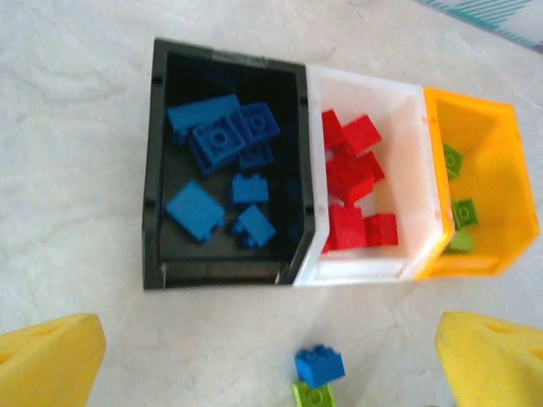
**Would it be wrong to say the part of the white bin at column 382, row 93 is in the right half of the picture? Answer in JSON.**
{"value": "no"}

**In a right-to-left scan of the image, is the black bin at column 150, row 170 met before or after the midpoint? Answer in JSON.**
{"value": "after"}

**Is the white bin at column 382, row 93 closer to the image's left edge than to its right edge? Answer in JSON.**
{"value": "no"}

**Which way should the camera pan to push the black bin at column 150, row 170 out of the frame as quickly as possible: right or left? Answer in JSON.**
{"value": "right"}

